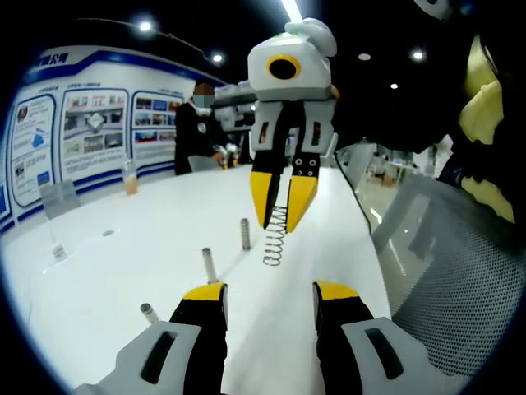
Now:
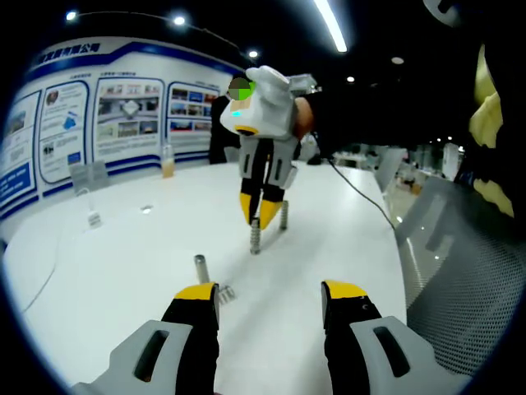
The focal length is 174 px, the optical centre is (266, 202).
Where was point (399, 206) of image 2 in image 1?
[372, 200]
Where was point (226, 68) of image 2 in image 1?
[189, 74]
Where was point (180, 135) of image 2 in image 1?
[145, 146]
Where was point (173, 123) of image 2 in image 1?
[138, 135]
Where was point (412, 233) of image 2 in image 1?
[393, 233]
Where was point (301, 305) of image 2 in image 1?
[275, 342]
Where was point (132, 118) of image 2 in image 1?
[97, 131]
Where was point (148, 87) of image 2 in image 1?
[112, 98]
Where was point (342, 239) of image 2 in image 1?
[316, 252]
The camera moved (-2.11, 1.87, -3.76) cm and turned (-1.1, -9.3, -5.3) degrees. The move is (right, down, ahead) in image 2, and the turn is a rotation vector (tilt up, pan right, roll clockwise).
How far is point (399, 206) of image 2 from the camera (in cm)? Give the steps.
Same point in image 1: (372, 200)
Lens distortion: too large to triangulate
Depth ≈ 256.7 cm
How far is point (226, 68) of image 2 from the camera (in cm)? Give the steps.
Same point in image 1: (189, 74)
Lens distortion: too large to triangulate
Depth ≈ 235.7 cm
